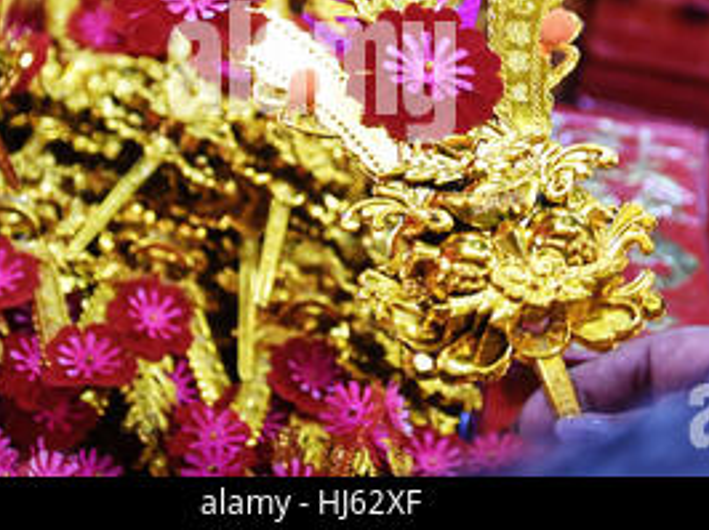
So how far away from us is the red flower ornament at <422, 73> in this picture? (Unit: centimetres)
51.9 centimetres
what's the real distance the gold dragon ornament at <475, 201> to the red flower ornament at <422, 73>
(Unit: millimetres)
38 millimetres
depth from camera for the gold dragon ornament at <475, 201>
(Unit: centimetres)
52.6 centimetres
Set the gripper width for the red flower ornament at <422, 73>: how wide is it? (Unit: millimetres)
43 millimetres
